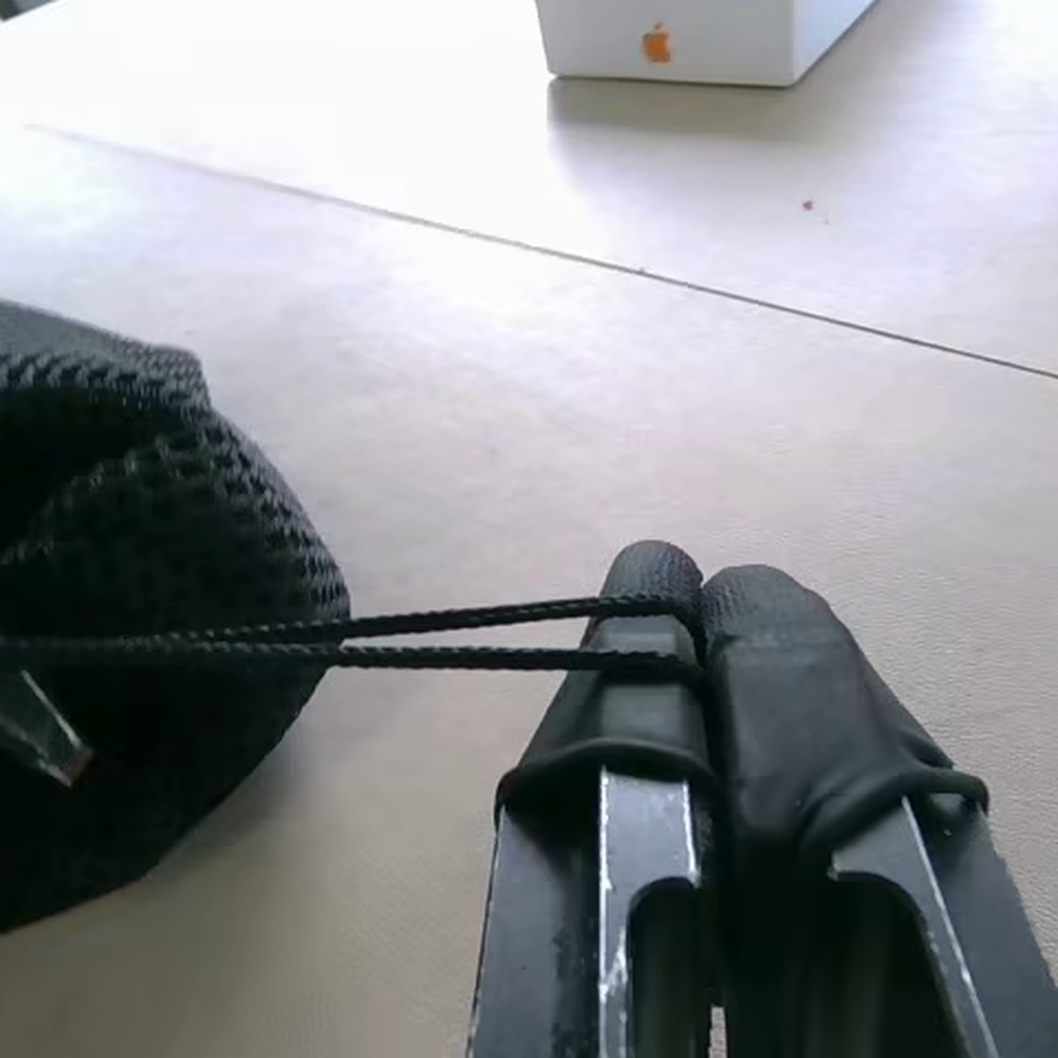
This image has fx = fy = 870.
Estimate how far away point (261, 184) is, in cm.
31.2
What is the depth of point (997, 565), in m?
0.147
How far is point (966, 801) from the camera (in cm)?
6.0
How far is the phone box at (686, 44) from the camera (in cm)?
30.8
